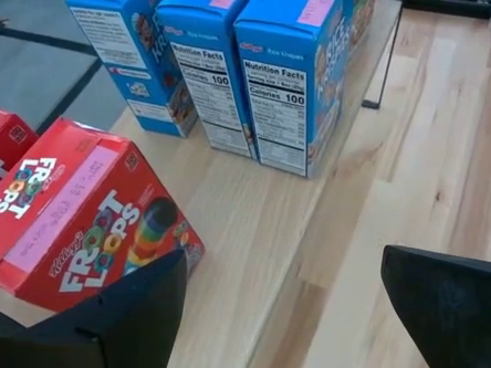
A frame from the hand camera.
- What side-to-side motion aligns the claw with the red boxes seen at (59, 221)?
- left by 3.2 inches
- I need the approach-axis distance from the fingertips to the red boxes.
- 1.0 inches
